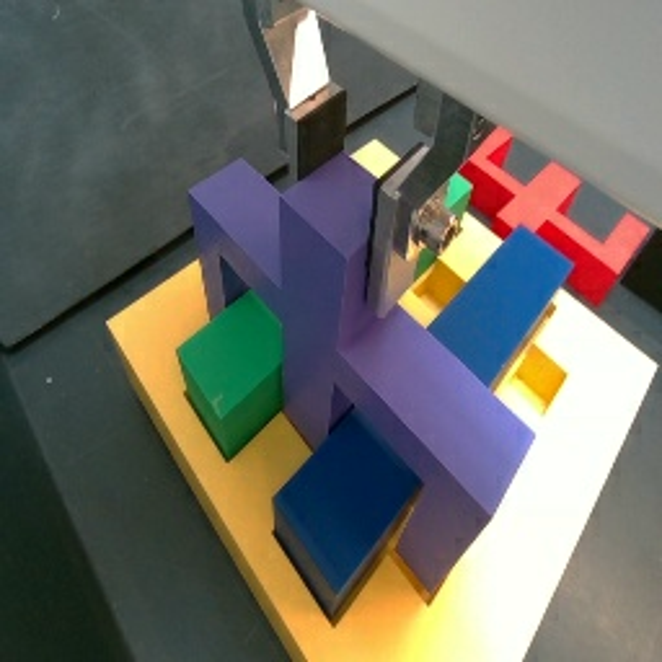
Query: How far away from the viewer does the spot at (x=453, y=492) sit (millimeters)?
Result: 129
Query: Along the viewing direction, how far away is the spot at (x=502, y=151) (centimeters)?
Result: 40.2
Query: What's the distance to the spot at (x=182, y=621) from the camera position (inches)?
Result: 8.1
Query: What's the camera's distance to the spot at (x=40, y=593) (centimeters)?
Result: 17.2
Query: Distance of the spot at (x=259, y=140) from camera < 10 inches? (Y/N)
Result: N
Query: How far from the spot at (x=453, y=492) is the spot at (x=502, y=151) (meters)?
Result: 0.352
